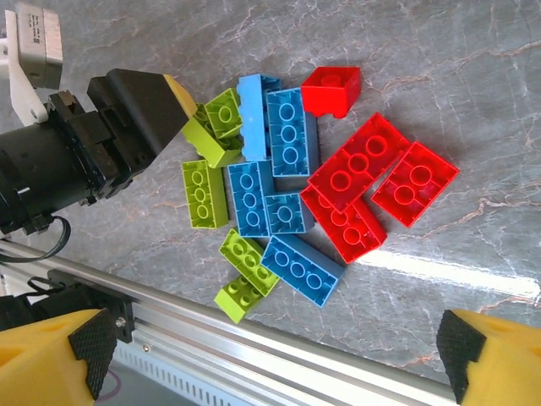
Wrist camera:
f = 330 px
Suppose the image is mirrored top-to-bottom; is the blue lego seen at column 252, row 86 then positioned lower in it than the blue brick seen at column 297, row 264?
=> Yes
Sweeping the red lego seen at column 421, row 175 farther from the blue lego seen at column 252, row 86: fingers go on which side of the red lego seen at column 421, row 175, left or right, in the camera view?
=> Left
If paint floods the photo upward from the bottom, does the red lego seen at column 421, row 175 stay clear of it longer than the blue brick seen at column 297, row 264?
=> Yes
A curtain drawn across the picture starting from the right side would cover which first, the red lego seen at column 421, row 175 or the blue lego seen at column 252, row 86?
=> The red lego
